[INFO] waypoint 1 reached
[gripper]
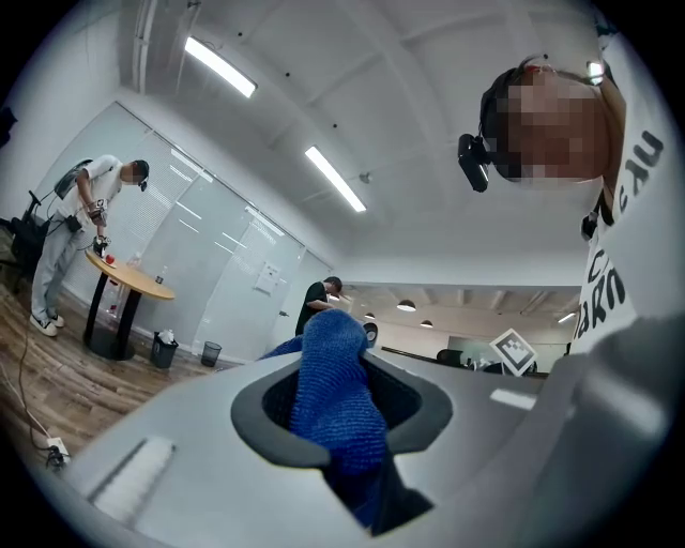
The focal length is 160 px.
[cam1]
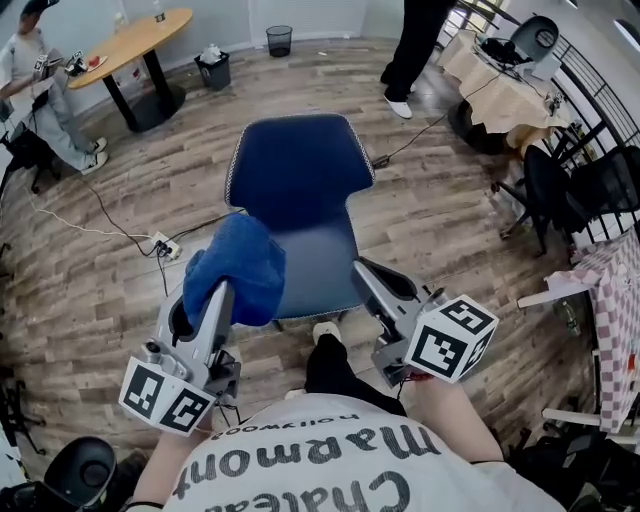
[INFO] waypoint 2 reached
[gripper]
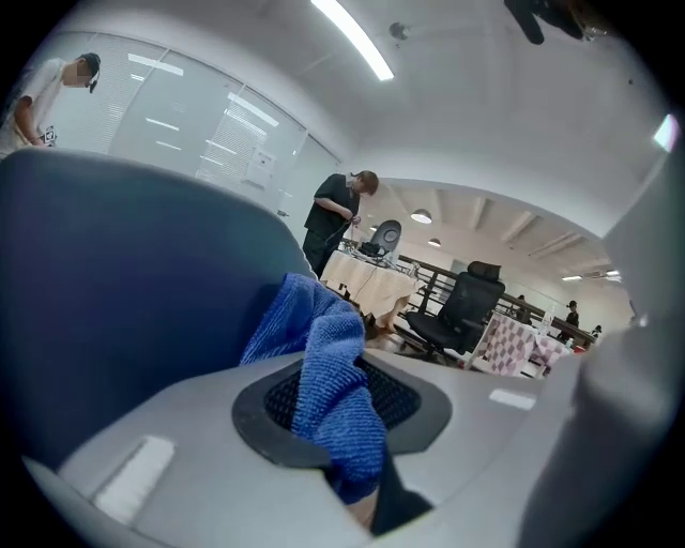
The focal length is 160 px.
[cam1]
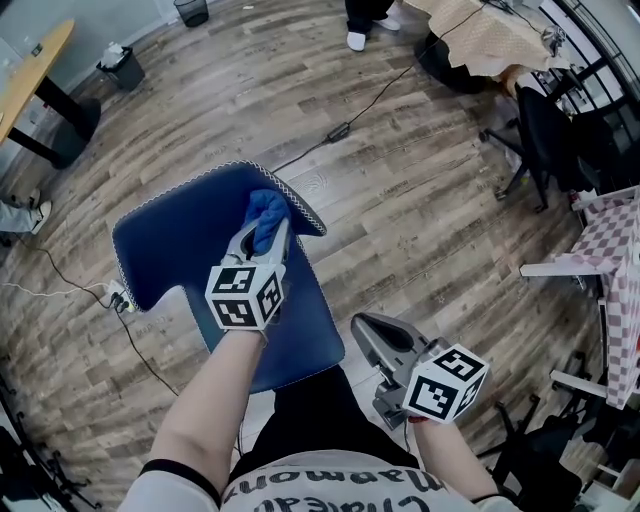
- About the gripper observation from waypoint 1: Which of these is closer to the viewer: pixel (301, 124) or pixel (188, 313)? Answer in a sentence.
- Pixel (188, 313) is nearer the lens.
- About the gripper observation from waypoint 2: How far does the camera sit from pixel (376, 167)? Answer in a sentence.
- It's roughly 8.2ft from the lens.
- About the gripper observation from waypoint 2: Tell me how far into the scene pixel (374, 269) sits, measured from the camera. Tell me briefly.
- 4.1ft from the camera.
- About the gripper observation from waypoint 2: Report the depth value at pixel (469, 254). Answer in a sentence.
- The depth is 18.8ft.
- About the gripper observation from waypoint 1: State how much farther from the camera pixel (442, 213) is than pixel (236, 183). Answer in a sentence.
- Pixel (442, 213) sits 2.3ft further back.
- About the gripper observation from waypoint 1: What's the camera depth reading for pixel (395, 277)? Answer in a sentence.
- It's 9.6ft away.
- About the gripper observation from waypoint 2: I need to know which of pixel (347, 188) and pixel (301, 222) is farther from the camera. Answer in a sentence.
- Pixel (301, 222) is the farther one.
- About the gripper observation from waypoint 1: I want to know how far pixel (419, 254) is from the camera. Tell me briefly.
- 9.3ft, roughly.
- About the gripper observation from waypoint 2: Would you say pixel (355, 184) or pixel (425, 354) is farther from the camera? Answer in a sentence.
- Pixel (355, 184) is more distant.
